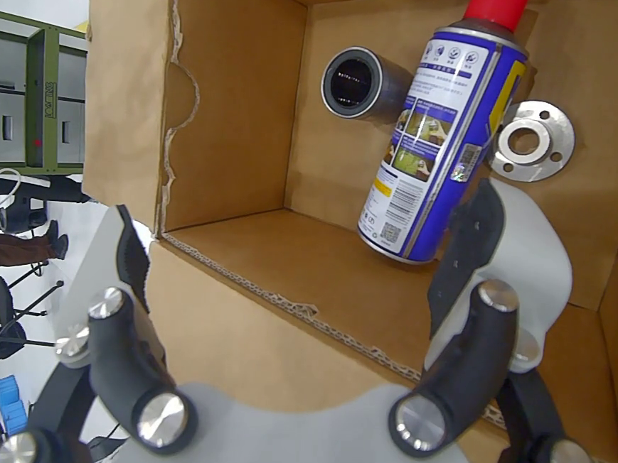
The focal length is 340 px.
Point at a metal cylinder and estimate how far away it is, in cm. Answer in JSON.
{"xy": [360, 84], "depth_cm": 26.2}
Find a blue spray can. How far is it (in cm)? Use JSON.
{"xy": [471, 69], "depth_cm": 20.2}
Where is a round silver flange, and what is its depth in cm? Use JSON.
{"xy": [537, 116], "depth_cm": 22.8}
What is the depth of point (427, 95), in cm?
22.0
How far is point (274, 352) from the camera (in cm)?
19.1
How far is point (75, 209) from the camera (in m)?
2.392
